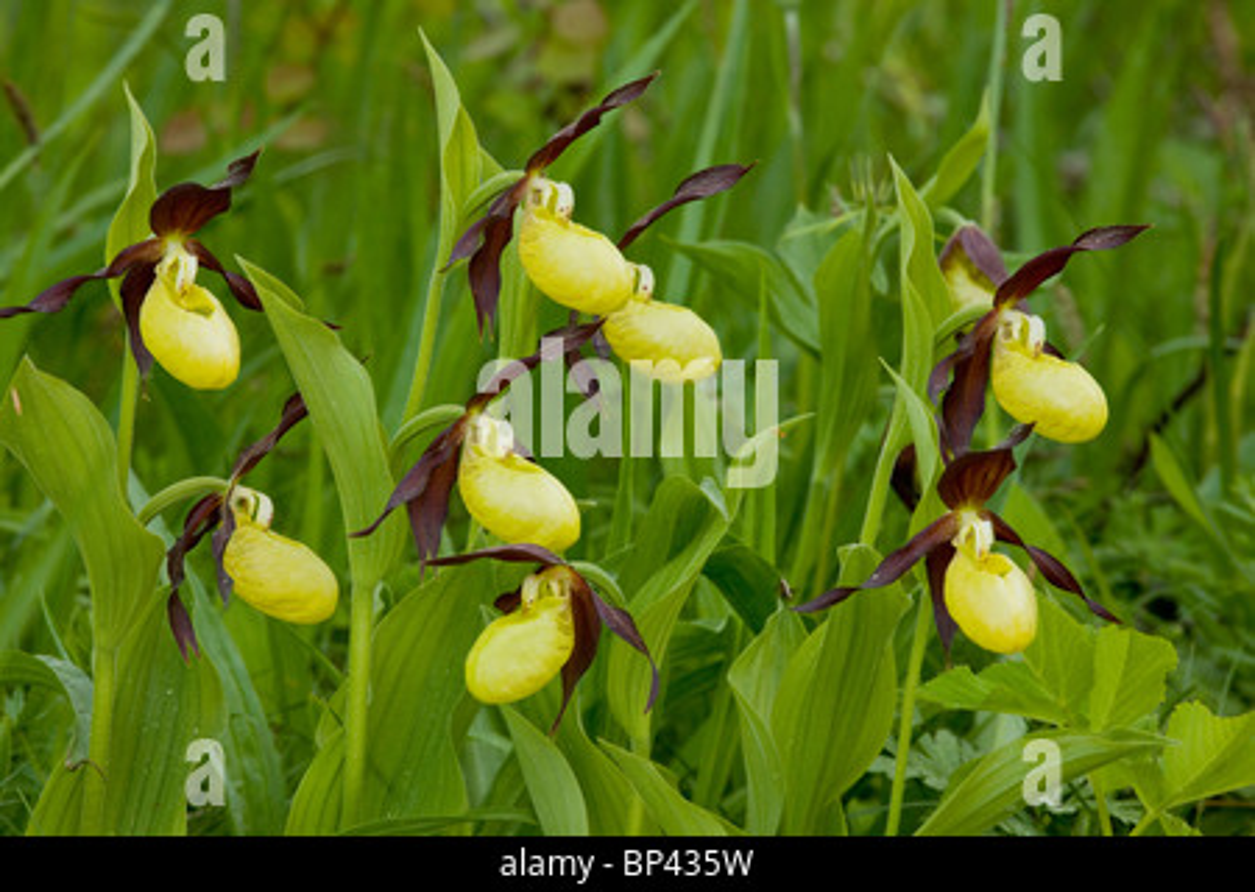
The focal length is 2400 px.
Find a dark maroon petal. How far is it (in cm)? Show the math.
Location: (893, 564)
Endpoints: (799, 611), (957, 522)
Span in pixels = sqrt((957 - 799)^2 + (611 - 522)^2) = 181 px
Physical span: about 6.0 cm
Distance = focal length * physical span / span in pixels = 2400 * 6.0 / 181 = 79.6 cm
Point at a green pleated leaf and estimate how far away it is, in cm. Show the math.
Location: (338, 425)
Endpoints: (246, 260), (391, 564)
Span in pixels = sqrt((391 - 246)^2 + (564 - 260)^2) = 337 px
Physical span: about 11.0 cm
Distance = focal length * physical span / span in pixels = 2400 * 11.0 / 337 = 78.3 cm
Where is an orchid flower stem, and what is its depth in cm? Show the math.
Location: (110, 656)
Endpoints: (93, 834), (126, 349)
Span in pixels = sqrt((126 - 93)^2 + (834 - 349)^2) = 486 px
Physical span: about 16.6 cm
Distance = focal length * physical span / span in pixels = 2400 * 16.6 / 486 = 82.0 cm
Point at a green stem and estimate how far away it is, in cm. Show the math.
Location: (358, 698)
Endpoints: (350, 826), (361, 581)
Span in pixels = sqrt((361 - 350)^2 + (826 - 581)^2) = 245 px
Physical span: about 8.3 cm
Distance = focal length * physical span / span in pixels = 2400 * 8.3 / 245 = 81.3 cm
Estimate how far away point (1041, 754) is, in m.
0.799
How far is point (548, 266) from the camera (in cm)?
75.9
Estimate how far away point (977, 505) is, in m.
0.796
